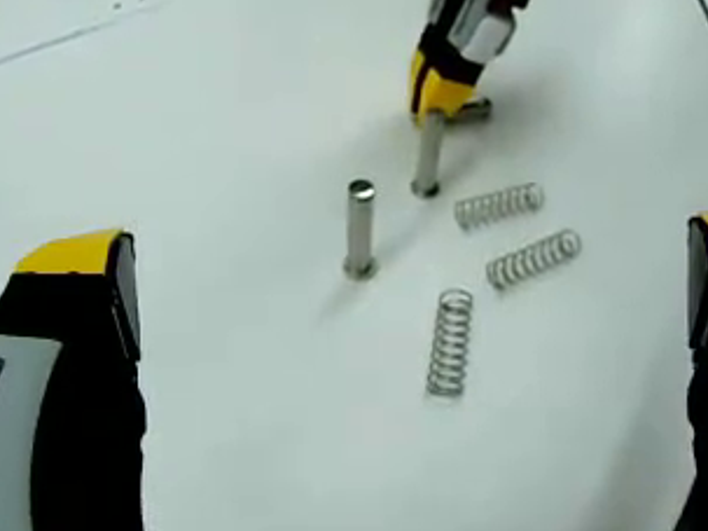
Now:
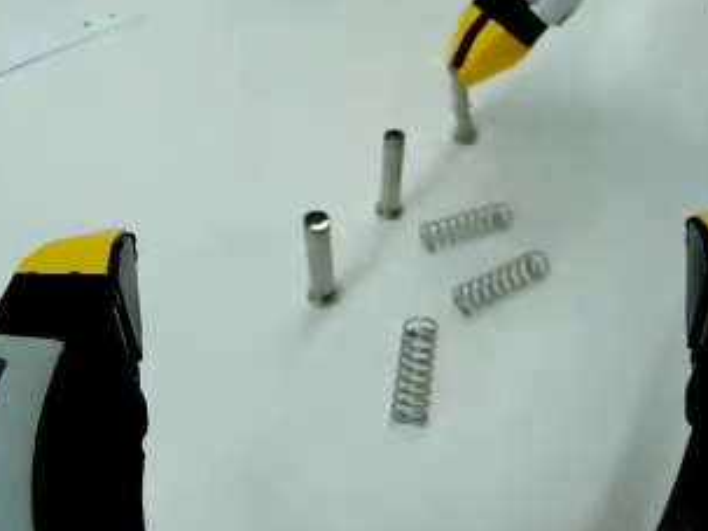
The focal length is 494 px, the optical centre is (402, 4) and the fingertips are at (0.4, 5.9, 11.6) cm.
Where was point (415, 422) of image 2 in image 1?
[450, 393]
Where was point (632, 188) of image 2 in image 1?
[655, 174]
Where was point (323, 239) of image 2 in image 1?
[365, 209]
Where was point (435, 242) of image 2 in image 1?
[469, 219]
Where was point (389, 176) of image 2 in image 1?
[427, 153]
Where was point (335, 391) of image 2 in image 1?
[369, 364]
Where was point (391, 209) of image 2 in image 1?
[427, 186]
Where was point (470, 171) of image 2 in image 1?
[502, 154]
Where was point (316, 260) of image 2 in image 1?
[356, 231]
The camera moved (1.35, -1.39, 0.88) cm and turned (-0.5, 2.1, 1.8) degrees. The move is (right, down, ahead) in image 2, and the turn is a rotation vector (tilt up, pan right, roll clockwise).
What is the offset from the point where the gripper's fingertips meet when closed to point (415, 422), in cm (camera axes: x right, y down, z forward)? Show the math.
In image 1: (450, 393)
Lens distortion: too large to triangulate
Depth by eye ≈ 15.4 cm
Right of the camera ≈ 0.6 cm
Down from the camera ≈ 17.7 cm
From the fingertips = (right, down, depth) − fingertips = (0.6, 17.7, 15.4) − (0.4, 5.9, 11.6) = (0.2, 11.8, 3.8) cm
Is that point where the fingertips would close? no
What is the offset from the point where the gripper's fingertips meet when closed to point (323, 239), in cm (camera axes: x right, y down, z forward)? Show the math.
In image 1: (365, 209)
Lens distortion: too large to triangulate
Depth by eye ≈ 19.4 cm
Right of the camera ≈ -3.4 cm
Down from the camera ≈ 10.1 cm
From the fingertips = (right, down, depth) − fingertips = (-3.4, 10.1, 19.4) − (0.4, 5.9, 11.6) = (-3.8, 4.2, 7.8) cm
Is that point where the fingertips would close? no
